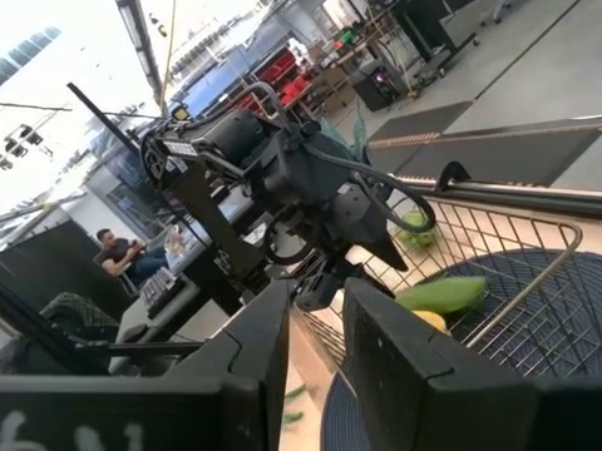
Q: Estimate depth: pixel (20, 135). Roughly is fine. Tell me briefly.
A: It's about 3.6m away.
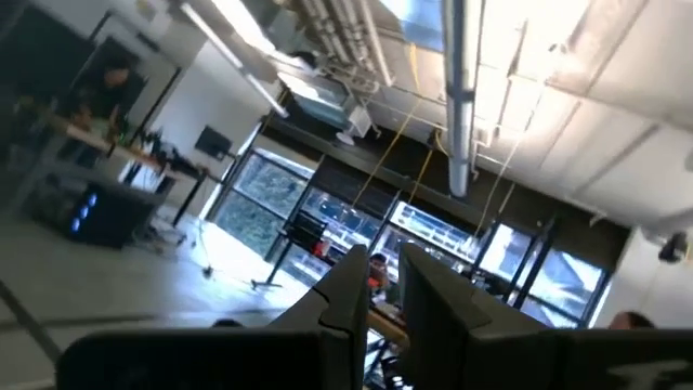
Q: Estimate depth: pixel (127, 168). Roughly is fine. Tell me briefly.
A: It's about 3.6m away.
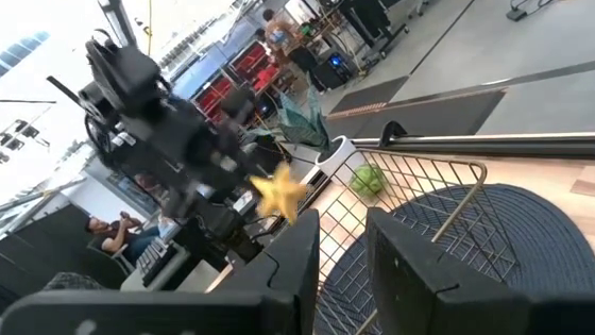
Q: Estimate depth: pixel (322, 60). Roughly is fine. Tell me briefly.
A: It's about 4.8m away.
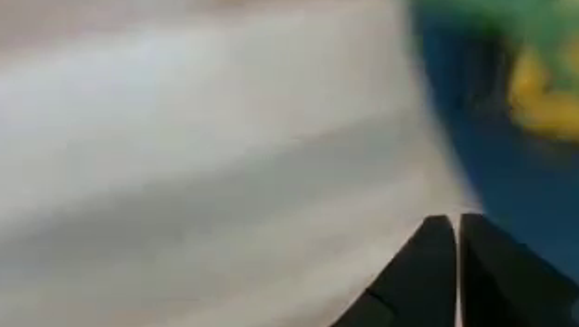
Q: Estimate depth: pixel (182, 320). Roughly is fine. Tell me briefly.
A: It's about 0.2m away.
